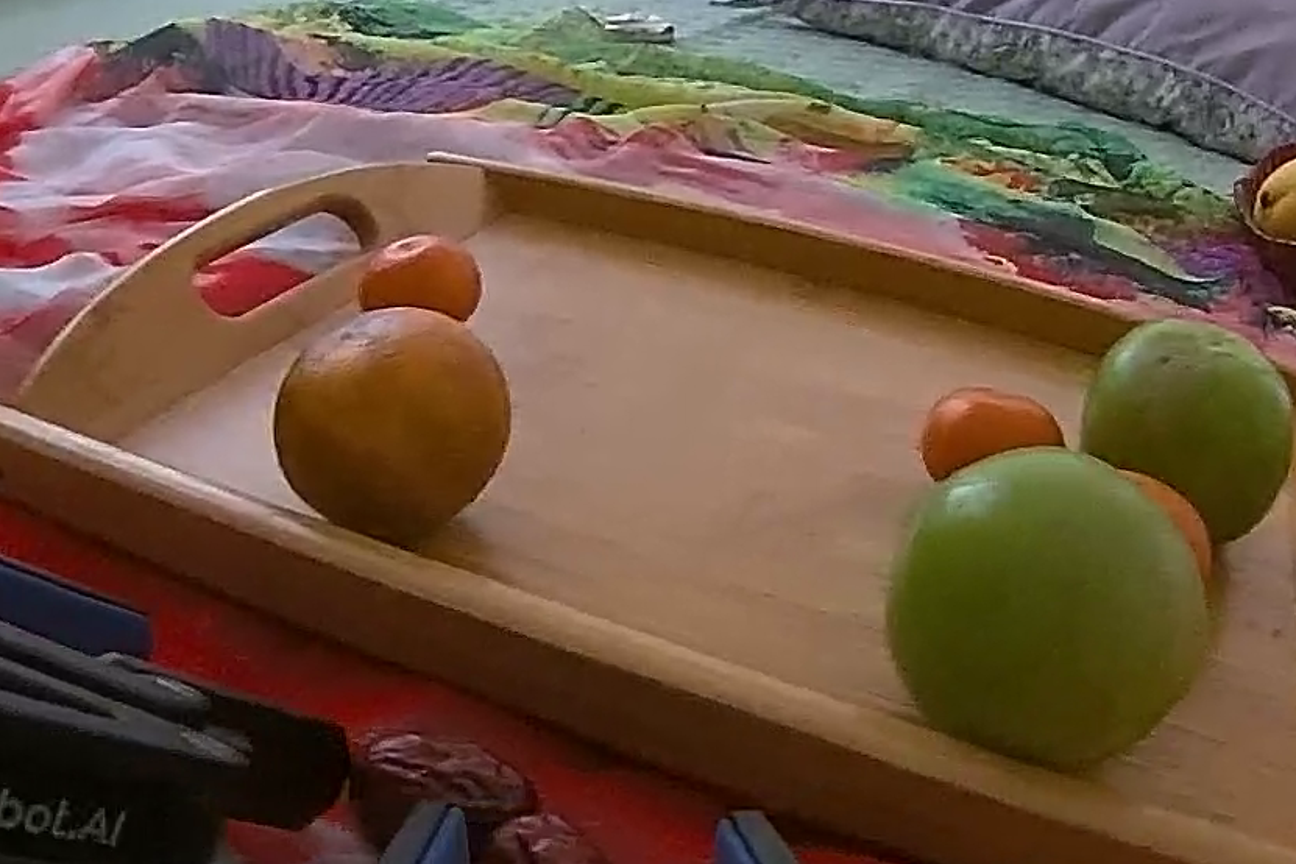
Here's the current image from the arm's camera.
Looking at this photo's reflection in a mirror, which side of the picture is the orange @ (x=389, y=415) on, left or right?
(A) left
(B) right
B
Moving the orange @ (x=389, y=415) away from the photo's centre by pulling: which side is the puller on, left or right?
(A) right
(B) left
B
